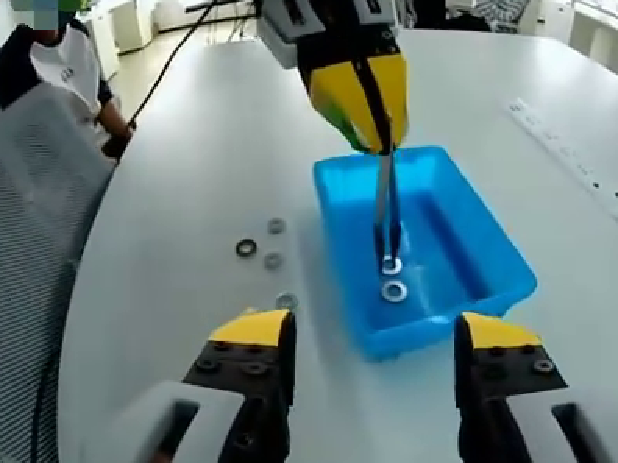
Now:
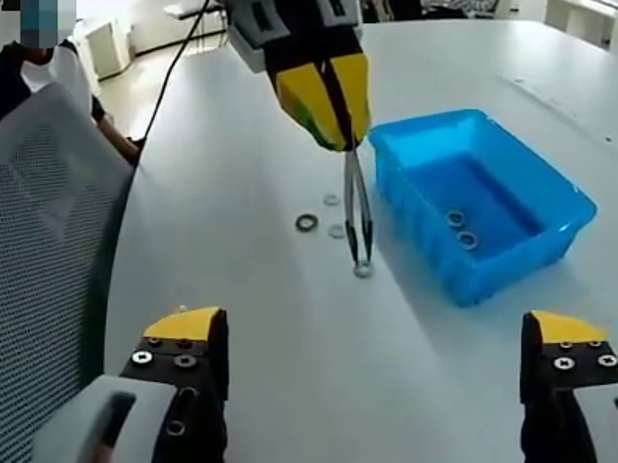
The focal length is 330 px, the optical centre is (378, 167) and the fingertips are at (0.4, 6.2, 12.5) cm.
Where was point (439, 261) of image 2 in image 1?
[356, 310]
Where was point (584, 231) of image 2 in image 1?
[523, 304]
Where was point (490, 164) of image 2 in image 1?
[446, 208]
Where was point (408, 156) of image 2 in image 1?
[344, 191]
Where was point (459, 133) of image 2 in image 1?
[418, 170]
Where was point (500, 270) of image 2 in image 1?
[423, 330]
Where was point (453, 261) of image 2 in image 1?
[370, 312]
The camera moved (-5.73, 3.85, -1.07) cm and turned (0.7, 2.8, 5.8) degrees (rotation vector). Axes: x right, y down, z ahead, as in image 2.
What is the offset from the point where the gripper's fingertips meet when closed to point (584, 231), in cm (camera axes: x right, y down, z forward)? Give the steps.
Match in image 1: (523, 304)
Lens distortion: too large to triangulate
Estimated depth ≈ 25.3 cm
Right of the camera ≈ 18.6 cm
Down from the camera ≈ 5.8 cm
From the fingertips = (right, down, depth) - fingertips = (18.6, 5.8, 25.3) - (0.4, 6.2, 12.5) = (18.2, -0.4, 12.8) cm
Is that point where the fingertips would close? no
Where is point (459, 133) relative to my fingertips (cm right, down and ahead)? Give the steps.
Match in image 1: (418, 170)
Lens distortion: small
Corrected for the turn = (418, 170) rotated by (-0.7, -2.8, -5.8) degrees = (402, 171)
Disparity in x = 402 - 459 = -57 px
Pixels from centre = 402 - 378 = 24 px
Depth = (focal length · move right - pixels from centre · move ahead) / disparity = (330 · (-5.73) - 24 · (-1.07)) / (-57) = (-1890.9 - (-25.68)) / (-57) = -1865.22 / (-57) = 32.7 cm
Right of the camera ≈ 8.2 cm
Down from the camera ≈ -3.4 cm
From the fingertips = (right, down, depth) - fingertips = (8.2, -3.4, 32.7) - (0.4, 6.2, 12.5) = (7.8, -9.6, 20.2) cm
Is that point where the fingertips would close? no
